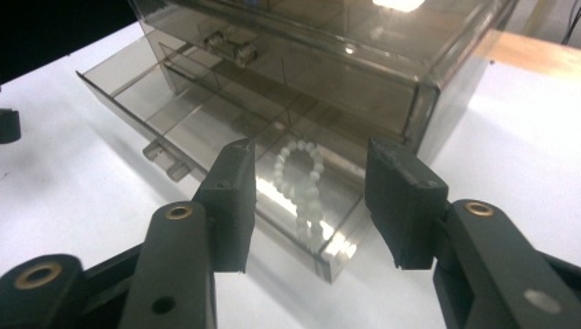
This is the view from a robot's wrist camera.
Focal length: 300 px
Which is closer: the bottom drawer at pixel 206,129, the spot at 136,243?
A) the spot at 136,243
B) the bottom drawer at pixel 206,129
A) the spot at 136,243
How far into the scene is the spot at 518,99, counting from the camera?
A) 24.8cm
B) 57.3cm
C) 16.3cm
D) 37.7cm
A) 24.8cm
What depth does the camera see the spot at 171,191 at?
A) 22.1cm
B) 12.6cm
A) 22.1cm
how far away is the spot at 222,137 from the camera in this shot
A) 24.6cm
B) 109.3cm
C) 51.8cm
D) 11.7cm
A) 24.6cm
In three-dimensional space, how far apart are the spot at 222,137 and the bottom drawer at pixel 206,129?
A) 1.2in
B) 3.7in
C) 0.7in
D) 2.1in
C) 0.7in
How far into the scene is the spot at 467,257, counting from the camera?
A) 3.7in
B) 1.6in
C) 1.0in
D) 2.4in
D) 2.4in
